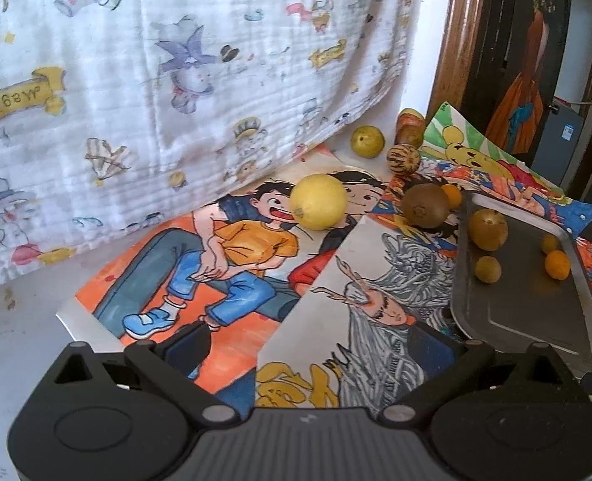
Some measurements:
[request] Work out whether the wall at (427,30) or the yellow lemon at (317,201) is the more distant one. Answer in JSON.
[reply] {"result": "wall"}
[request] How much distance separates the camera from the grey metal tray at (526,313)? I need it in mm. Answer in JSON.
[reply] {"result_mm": 240}
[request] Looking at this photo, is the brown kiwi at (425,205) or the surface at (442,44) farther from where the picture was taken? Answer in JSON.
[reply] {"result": "surface at (442,44)"}
